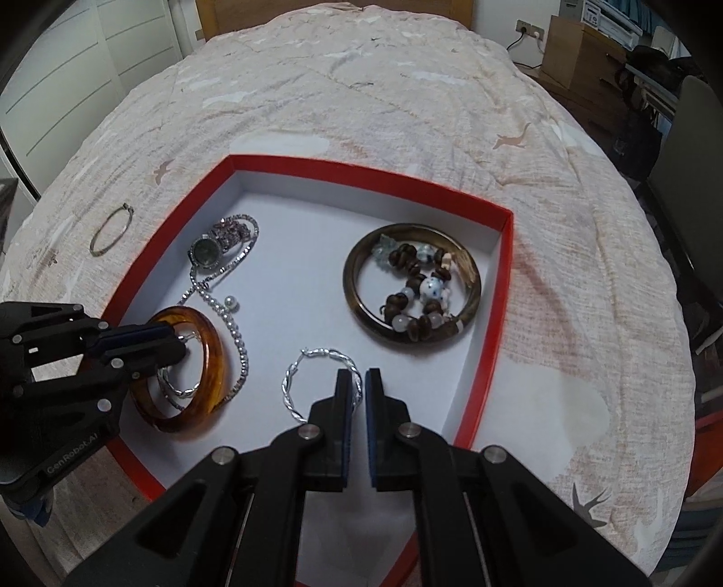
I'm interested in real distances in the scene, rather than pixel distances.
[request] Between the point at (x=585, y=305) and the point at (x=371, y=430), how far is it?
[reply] Around 14.2 cm, point to point.
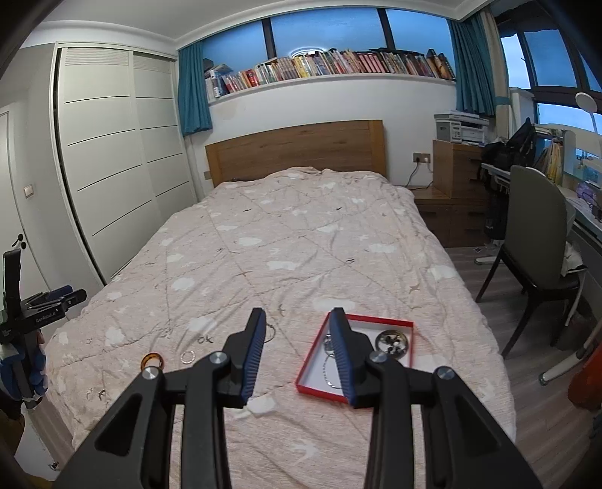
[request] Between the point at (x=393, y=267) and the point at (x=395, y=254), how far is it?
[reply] Around 9.2 cm, point to point.
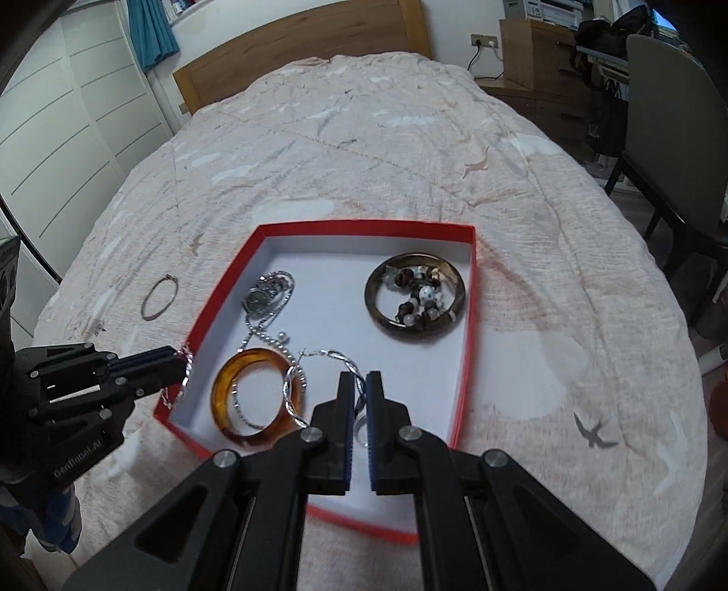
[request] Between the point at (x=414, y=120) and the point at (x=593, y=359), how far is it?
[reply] Around 51.5 cm, point to point.
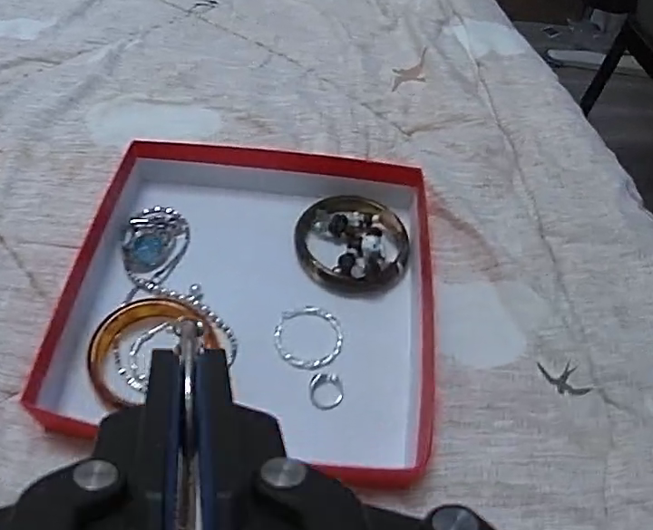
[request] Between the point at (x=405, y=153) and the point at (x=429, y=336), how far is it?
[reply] Around 17.1 cm, point to point.
